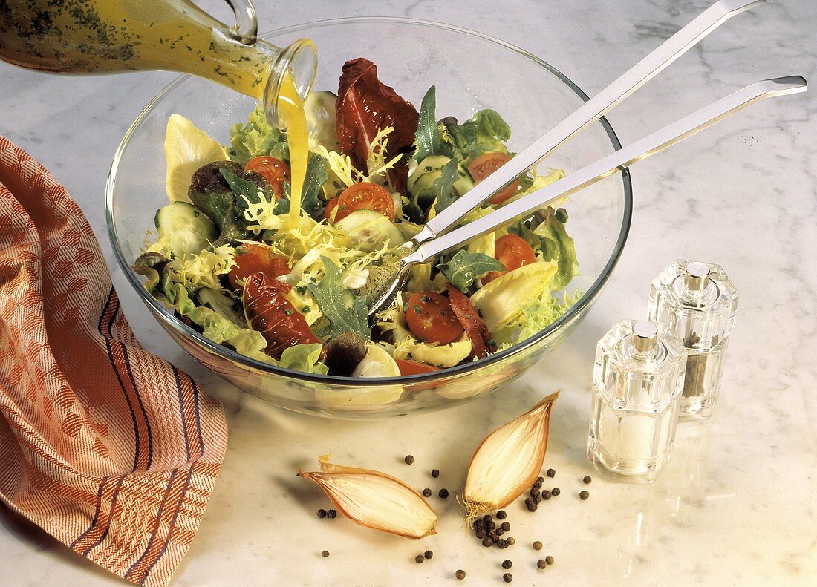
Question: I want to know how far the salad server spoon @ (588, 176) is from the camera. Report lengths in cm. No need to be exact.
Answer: 73

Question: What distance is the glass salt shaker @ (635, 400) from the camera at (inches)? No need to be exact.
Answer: 28

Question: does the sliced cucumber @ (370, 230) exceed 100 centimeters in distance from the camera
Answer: No.

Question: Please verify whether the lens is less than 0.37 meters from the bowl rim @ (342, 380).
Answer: No.

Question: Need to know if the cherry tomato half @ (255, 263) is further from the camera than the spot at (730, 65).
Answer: No.

